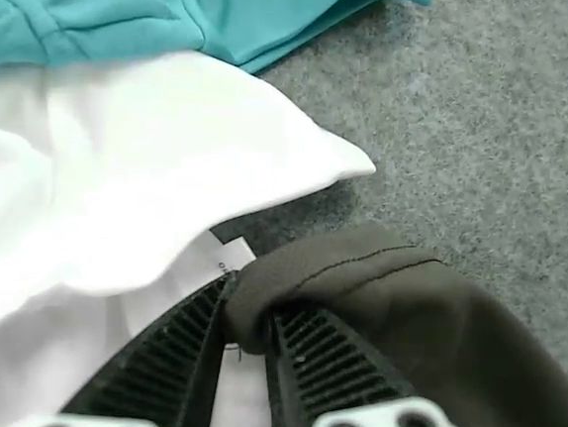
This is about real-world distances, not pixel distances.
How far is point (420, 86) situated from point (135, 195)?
4.38 inches

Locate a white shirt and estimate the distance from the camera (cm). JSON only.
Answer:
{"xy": [114, 176], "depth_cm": 12.6}

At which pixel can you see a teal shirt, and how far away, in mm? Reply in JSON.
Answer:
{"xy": [163, 9], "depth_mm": 140}

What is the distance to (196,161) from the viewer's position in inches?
5.12

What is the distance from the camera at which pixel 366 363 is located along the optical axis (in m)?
0.093

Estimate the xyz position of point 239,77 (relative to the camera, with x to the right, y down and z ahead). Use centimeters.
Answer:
(-1.4, -4.4, 14.6)

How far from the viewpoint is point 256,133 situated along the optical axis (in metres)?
0.138

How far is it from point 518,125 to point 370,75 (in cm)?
5.9

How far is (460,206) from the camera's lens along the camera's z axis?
0.539 feet

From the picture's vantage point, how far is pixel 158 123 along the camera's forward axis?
0.442 feet

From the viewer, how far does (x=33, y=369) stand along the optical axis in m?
0.111

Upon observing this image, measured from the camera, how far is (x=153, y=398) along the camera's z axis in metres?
0.085

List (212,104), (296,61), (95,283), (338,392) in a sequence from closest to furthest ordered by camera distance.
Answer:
(338,392)
(95,283)
(212,104)
(296,61)

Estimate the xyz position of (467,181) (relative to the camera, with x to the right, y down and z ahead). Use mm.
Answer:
(67, -12, 166)

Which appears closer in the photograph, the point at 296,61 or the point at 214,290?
the point at 214,290

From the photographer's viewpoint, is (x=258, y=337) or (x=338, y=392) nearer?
(x=338, y=392)

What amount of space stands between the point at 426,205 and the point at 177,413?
114 millimetres

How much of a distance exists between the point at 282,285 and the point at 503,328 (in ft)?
0.240

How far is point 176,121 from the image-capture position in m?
0.136
